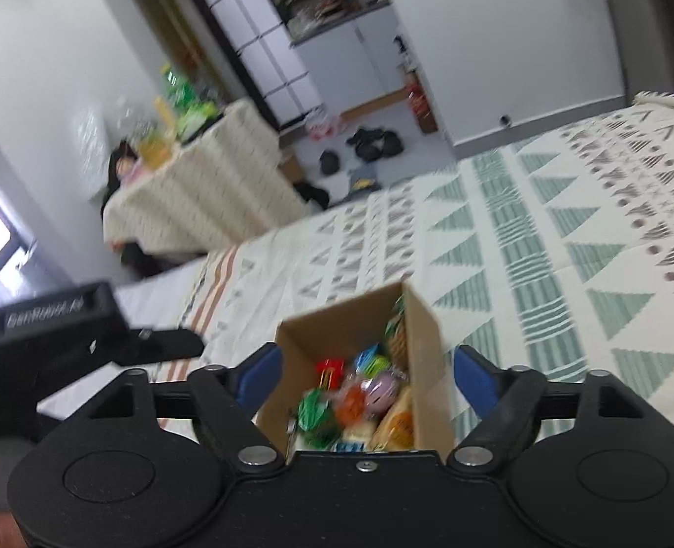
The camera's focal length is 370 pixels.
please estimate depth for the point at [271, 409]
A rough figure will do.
33 centimeters
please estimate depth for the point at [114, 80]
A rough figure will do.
139 centimeters
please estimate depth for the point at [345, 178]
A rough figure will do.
191 centimeters
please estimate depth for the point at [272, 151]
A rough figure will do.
103 centimeters
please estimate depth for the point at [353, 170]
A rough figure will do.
193 centimeters
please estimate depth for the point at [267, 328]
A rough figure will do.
57 centimeters
